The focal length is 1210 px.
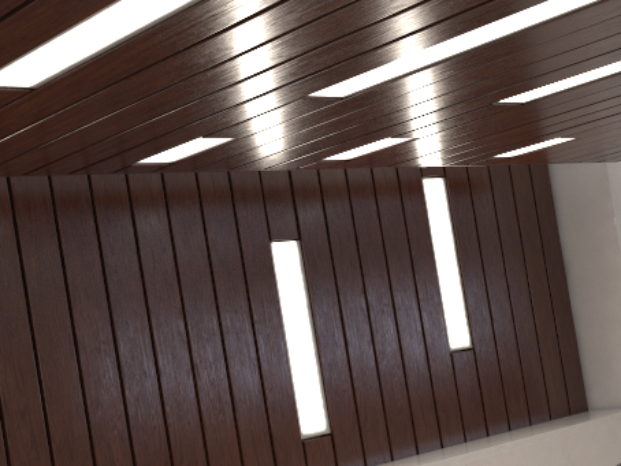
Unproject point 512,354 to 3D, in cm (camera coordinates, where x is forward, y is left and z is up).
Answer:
(772, -126, -77)

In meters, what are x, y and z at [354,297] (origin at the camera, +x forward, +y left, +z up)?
(6.82, -0.25, -0.36)

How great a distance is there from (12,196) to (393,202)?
255cm

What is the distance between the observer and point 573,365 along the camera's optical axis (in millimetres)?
8161

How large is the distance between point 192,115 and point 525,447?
3.55 m

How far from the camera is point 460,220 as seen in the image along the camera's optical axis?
7.59 m

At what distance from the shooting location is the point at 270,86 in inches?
160

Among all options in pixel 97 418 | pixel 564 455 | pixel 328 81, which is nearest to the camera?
pixel 328 81

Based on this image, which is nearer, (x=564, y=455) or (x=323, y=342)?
(x=323, y=342)

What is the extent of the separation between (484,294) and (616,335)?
104cm

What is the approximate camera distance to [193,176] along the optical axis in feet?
20.2

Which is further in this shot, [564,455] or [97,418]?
[564,455]

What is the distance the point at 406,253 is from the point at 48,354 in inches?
101

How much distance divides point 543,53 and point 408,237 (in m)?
2.99

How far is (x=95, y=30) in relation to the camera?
3105 millimetres

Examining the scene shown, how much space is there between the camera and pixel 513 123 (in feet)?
18.8

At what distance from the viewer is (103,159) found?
4835 mm

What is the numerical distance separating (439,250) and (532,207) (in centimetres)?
102

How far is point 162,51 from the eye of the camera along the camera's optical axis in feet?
11.1

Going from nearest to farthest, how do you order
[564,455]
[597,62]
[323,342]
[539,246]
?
[597,62]
[323,342]
[564,455]
[539,246]

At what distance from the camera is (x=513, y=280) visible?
7866 mm

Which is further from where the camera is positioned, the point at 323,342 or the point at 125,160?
the point at 323,342

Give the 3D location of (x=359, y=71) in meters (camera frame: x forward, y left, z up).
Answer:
(4.07, -0.16, 0.53)
